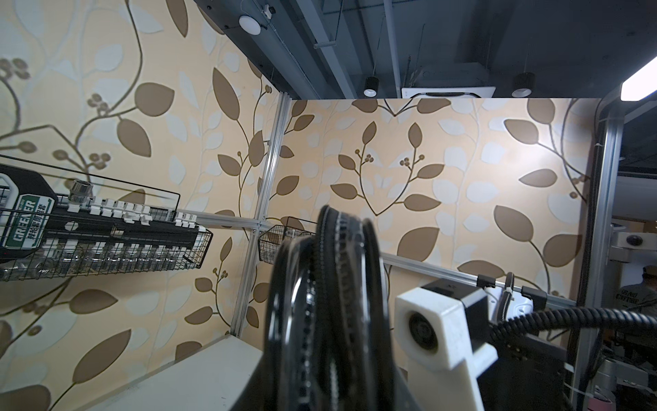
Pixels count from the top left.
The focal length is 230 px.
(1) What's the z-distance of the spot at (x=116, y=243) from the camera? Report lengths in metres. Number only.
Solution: 0.399
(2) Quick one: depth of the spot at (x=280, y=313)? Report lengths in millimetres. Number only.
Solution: 73
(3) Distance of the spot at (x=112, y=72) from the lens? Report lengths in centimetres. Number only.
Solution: 48.1
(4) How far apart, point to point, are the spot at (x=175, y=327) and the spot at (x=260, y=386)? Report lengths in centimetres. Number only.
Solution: 82.5
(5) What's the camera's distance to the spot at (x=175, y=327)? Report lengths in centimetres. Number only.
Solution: 69.3
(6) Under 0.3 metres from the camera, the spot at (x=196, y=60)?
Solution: No.
